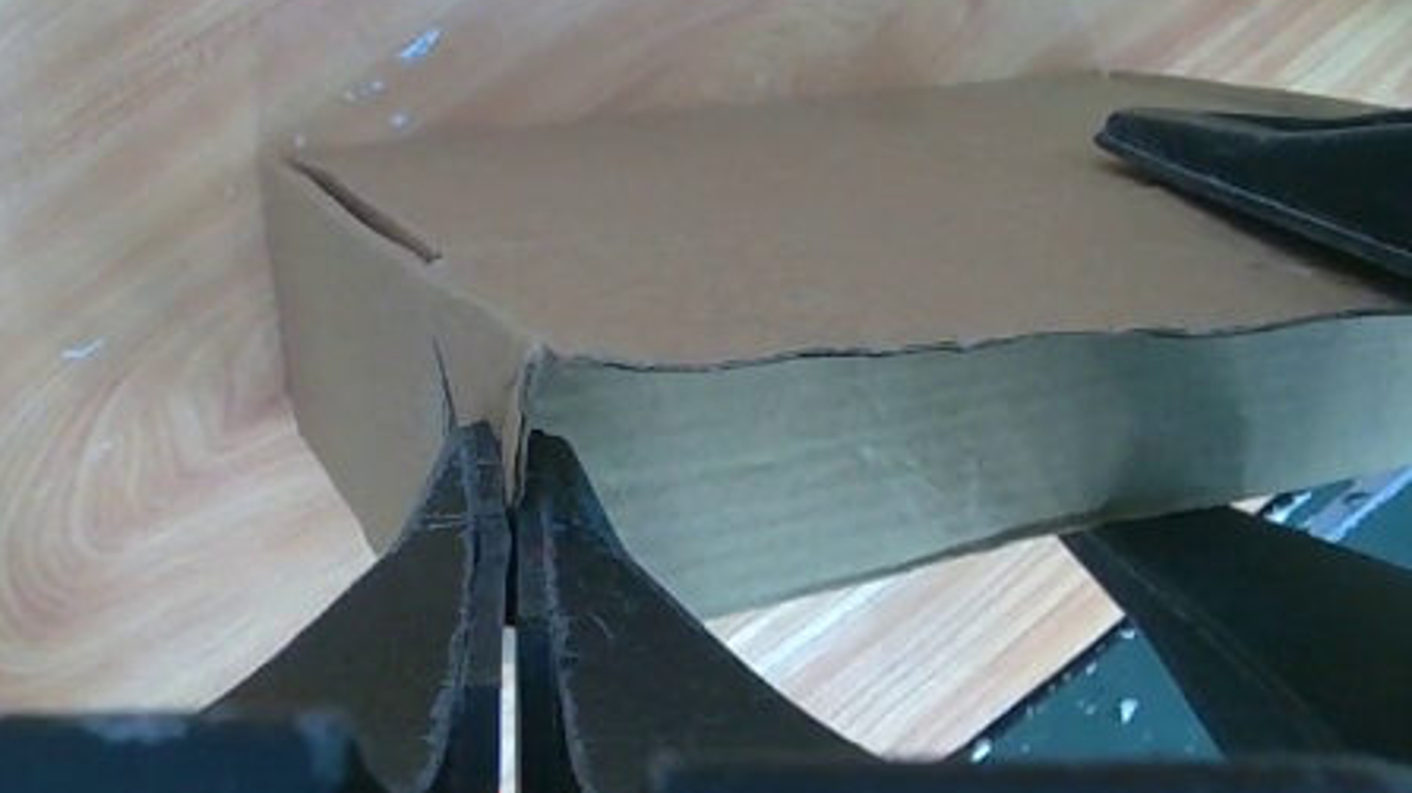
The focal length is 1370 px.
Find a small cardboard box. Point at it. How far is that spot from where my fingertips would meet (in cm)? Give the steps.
Where the fingertips would meet: pixel (514, 458), depth ~ 14.9 cm
Small cardboard box: pixel (889, 345), depth ~ 14.4 cm
Forward = object depth - fingertip depth = 14.4 - 14.9 = -0.5 cm
Right of the fingertips ~ 4.0 cm
Down from the fingertips ~ -1.2 cm
Straight-line distance = sqrt(forward**2 + right**2 + down**2) = sqrt((-0.5)**2 + 4.0**2 + (-1.2)**2) = 4.2 cm
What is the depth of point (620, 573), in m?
0.10
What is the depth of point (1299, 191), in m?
0.16
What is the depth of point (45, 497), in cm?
24.0
